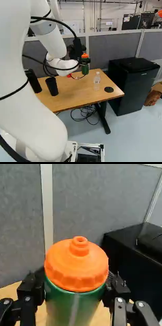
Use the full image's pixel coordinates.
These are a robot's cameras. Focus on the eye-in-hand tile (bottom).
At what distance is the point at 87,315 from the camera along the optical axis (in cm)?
14.4

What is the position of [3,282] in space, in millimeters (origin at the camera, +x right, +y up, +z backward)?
(-315, -154, -482)

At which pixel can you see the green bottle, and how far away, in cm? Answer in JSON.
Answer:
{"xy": [69, 324], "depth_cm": 14.5}

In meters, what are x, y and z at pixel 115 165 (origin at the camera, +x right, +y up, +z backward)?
(0.158, 0.364, -0.580)

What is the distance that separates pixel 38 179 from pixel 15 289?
0.404 meters

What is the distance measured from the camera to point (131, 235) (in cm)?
75.1

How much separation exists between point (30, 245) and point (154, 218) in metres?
1.091

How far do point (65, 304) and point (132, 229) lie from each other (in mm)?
793

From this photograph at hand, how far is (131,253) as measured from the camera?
62.3cm

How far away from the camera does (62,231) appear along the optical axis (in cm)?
55.5

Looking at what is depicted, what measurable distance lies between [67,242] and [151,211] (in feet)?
3.509

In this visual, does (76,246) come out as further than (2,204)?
No

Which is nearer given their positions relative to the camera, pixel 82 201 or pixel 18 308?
pixel 18 308

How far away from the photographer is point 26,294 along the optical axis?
0.385 feet

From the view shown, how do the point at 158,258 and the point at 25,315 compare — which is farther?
the point at 158,258

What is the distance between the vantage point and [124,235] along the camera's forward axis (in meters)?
0.749

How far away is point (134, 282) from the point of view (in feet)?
2.153

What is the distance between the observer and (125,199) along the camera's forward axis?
74.3 cm
